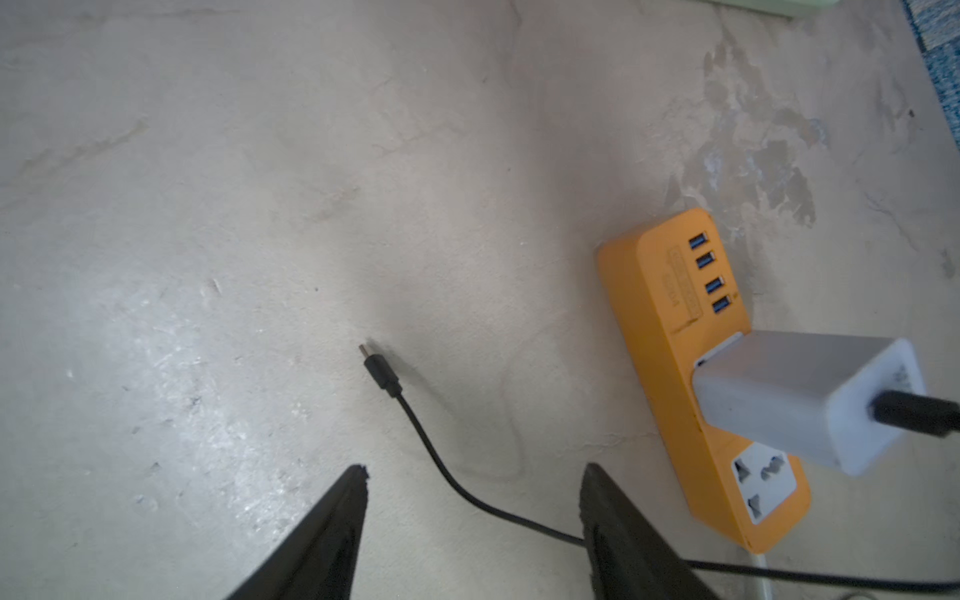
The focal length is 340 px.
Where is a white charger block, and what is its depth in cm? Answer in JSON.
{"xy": [788, 390], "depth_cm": 12.4}
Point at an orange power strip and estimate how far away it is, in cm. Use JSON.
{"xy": [665, 267], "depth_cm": 15.9}
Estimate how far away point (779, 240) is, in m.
0.222
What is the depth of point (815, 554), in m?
0.220
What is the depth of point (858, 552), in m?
0.231
